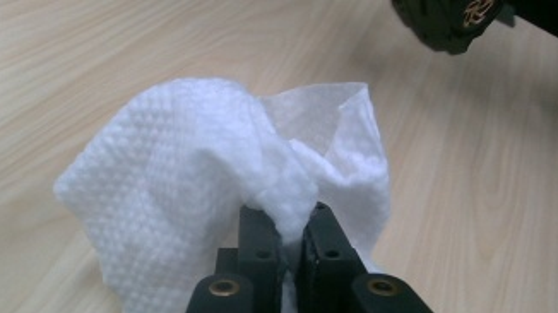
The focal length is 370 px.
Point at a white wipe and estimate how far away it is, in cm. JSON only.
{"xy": [207, 149], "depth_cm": 8.6}
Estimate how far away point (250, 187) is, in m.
0.086
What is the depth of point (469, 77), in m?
0.285
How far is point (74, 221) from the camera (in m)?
0.143
